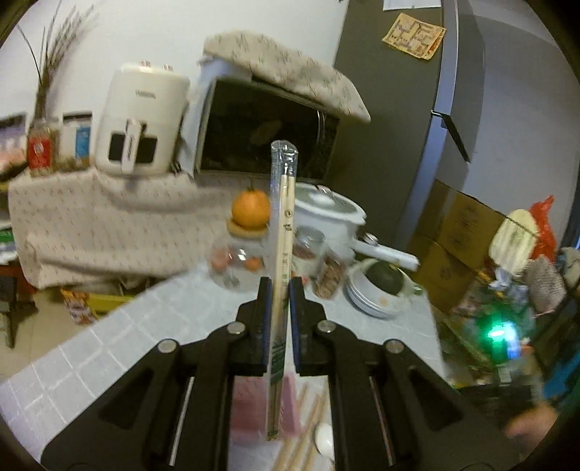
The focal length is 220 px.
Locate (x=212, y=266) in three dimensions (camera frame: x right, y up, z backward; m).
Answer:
(-0.140, -0.078, -0.448)

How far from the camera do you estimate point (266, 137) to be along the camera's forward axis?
1.855 feet

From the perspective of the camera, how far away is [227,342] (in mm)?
70

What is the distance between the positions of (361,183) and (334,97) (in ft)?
1.216

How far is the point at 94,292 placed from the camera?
42.1 centimetres

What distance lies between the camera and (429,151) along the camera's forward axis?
59.7 centimetres

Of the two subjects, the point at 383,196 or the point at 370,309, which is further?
the point at 383,196

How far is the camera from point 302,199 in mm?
520

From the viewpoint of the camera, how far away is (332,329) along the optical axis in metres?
0.077

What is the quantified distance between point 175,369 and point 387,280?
46.2 cm

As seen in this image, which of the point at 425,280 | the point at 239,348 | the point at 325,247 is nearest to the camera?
the point at 239,348

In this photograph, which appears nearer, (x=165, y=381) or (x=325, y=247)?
(x=165, y=381)

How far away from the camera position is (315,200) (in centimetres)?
53.0

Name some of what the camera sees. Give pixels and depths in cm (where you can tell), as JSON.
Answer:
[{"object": "clear wrapper", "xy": [283, 225]}, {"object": "microwave", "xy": [268, 130], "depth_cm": 55.8}]

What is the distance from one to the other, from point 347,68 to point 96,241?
1.172 metres

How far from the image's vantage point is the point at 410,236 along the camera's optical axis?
2.251ft

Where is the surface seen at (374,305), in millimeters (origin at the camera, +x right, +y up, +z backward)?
(202, -163, -427)

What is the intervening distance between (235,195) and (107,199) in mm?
367
